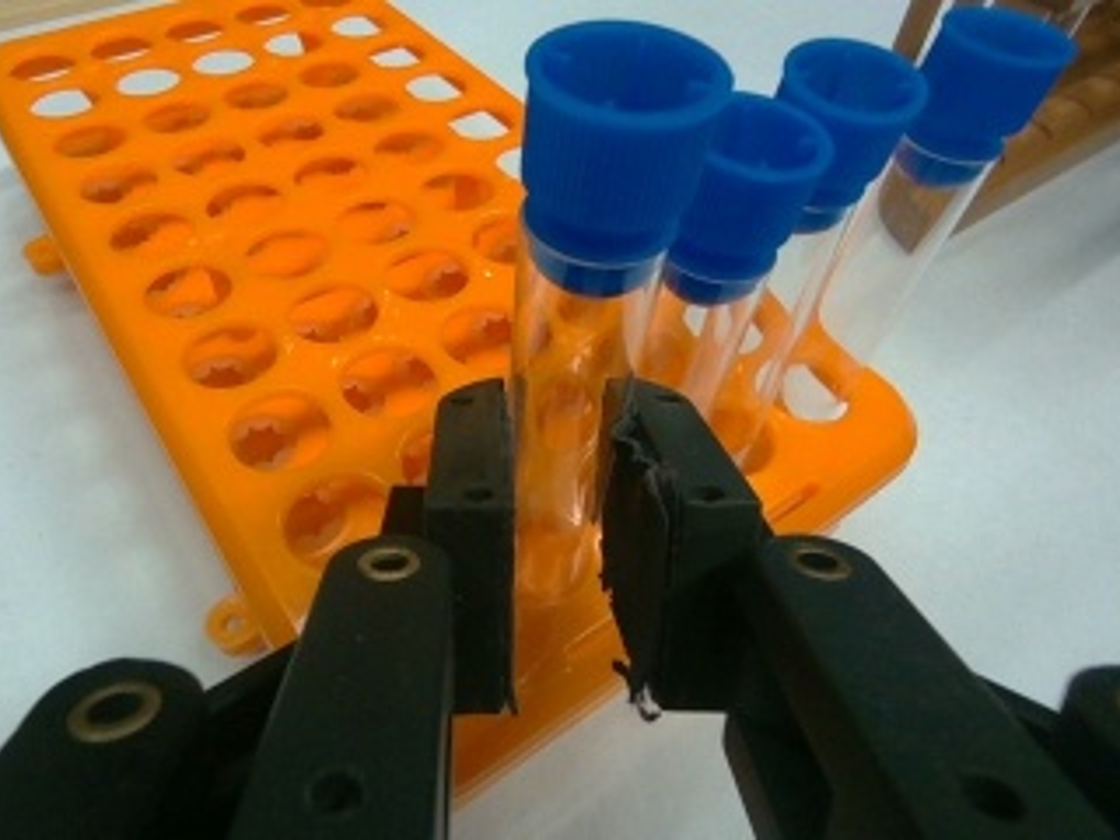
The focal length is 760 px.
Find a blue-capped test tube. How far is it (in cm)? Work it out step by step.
Location: (768, 166)
Endpoints: (672, 386), (788, 108)
Span in the image = sqrt((788 - 672)**2 + (386 - 108)**2) = 301 px
Real span ~ 3.1 cm
Depth = focal length * real span / span in the image = 760 * 3.1 / 301 = 7.8 cm
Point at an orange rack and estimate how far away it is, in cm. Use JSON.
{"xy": [260, 148], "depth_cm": 19.4}
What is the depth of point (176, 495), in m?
0.18
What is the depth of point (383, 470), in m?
0.13
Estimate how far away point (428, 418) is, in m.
0.14
